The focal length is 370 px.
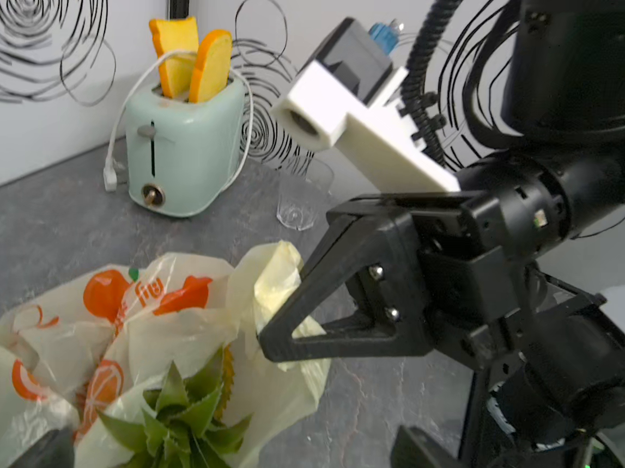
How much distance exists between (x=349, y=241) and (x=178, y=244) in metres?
0.396

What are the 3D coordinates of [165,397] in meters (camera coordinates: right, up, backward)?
(-0.088, -0.093, -0.205)

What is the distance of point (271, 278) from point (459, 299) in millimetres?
84

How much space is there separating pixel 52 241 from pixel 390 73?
1.605ft

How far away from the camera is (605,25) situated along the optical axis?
16.6cm

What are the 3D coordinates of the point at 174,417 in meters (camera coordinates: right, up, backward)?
(-0.083, -0.103, -0.204)

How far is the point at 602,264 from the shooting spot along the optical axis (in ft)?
2.147

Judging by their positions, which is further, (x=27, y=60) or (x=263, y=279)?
(x=27, y=60)

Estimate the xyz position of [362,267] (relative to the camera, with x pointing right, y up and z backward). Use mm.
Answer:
(21, -15, -180)

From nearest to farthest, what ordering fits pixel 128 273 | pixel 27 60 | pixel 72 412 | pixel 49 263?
pixel 72 412 → pixel 128 273 → pixel 49 263 → pixel 27 60

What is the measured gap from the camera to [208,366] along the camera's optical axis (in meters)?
0.236

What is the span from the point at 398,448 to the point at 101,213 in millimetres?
554

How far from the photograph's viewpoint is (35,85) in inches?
21.09

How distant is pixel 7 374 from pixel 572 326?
457mm

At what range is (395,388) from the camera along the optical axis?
0.446 metres

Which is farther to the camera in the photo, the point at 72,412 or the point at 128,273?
the point at 128,273

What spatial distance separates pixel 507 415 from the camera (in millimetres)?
433

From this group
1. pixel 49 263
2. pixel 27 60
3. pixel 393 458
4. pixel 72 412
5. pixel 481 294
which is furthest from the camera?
pixel 27 60

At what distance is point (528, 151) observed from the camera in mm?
214

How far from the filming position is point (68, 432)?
0.081m

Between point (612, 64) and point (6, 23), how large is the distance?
2.240 ft

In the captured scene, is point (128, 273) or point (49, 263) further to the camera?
point (49, 263)

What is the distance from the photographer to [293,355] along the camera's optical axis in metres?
0.183
